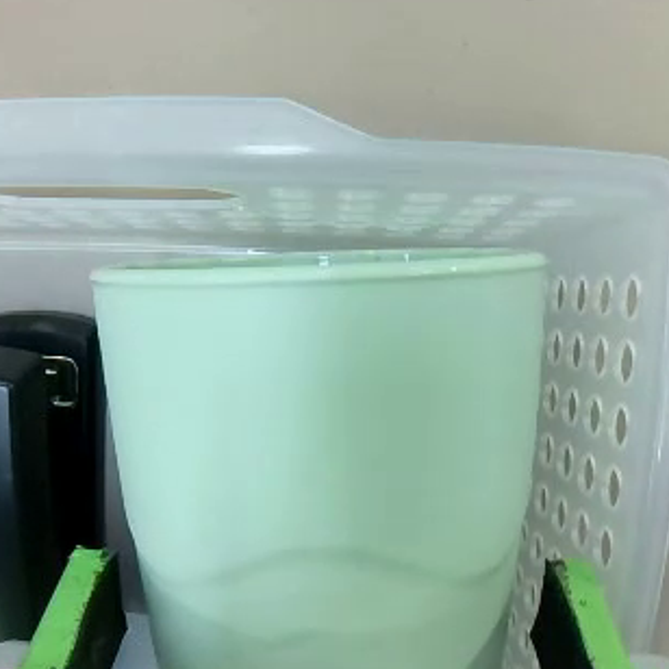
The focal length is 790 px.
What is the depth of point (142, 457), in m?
0.107
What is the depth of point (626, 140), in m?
0.178
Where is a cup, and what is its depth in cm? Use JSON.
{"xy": [322, 413], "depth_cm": 9.6}
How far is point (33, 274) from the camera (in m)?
0.209
